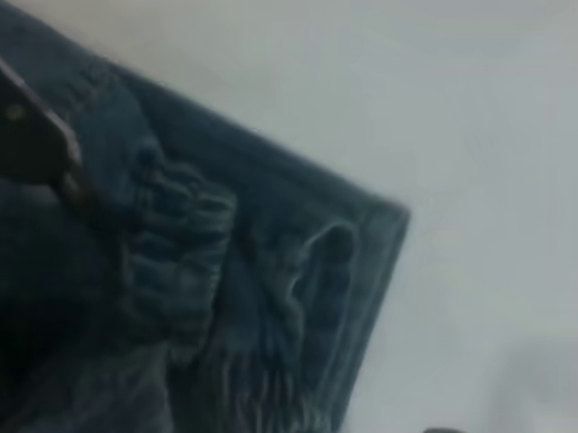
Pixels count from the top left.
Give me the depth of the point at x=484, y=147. Around 44.7 centimetres.
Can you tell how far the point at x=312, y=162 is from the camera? Maybe 45.6 centimetres.
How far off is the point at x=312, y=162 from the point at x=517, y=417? Best guess: 16.3 centimetres.
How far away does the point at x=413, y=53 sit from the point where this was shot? Estimated at 46.4 centimetres.
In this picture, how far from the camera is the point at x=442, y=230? Its depth is about 43.9 centimetres.
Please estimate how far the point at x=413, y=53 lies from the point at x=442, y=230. About 9.6 centimetres, straight-line.
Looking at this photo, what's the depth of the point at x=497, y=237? Roughly 43.4 centimetres.
